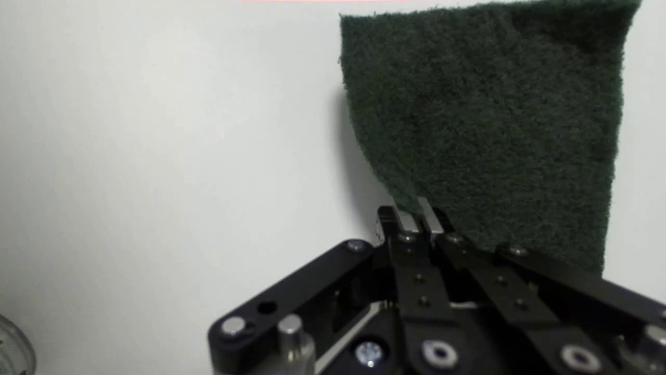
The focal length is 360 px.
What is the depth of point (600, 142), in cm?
15.5
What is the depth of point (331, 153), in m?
0.182
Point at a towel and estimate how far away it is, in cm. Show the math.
Location: (494, 124)
Edge pixels: (347, 98), (617, 137)
Apparent size = sqrt((617 - 347)**2 + (137 - 98)**2) = 273 px
Physical size ~ 11.8 cm
Distance = focal length * physical size / apparent size = 360 * 11.8 / 273 = 15.6 cm
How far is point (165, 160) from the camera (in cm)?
19.6
